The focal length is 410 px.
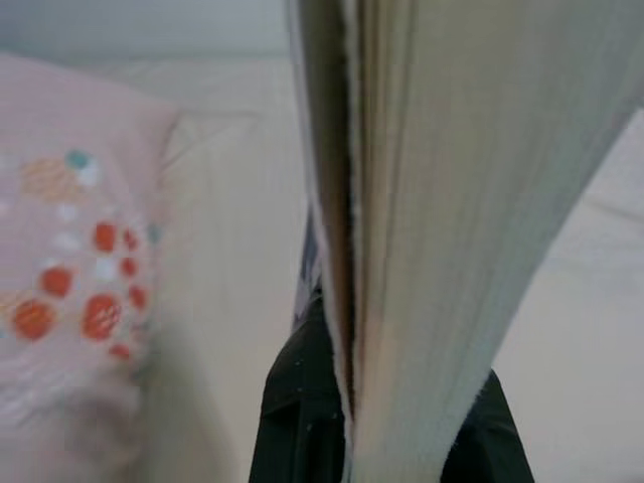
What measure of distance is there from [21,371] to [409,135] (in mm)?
369

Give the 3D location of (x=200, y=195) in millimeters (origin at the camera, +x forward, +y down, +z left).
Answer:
(595, -67, 182)

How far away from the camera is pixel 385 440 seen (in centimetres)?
6.1

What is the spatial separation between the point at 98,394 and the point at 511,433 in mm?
369

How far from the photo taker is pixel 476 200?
51 mm

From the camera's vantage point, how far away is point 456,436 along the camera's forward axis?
64 mm

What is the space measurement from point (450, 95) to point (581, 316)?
0.533m

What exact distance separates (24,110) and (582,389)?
0.677 metres

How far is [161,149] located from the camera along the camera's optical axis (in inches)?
24.85

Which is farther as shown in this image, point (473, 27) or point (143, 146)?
point (143, 146)

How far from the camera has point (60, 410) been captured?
0.316m

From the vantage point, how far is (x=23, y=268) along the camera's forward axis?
13.80 inches

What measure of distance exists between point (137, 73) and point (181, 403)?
69.0 cm

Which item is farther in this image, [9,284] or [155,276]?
[155,276]

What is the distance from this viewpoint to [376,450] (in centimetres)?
6.1

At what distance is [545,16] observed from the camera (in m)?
0.043

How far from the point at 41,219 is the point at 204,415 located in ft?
0.793

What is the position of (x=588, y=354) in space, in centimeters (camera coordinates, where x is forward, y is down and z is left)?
(45.4, 12.5, -29.0)

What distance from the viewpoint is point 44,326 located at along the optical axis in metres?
0.337

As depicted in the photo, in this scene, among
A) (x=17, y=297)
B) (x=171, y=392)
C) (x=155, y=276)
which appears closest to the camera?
(x=17, y=297)

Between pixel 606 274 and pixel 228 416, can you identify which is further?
pixel 606 274

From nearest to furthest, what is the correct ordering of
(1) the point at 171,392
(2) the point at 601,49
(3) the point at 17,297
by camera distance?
(2) the point at 601,49 → (3) the point at 17,297 → (1) the point at 171,392

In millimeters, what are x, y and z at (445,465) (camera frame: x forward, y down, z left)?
(65, 36, -19)
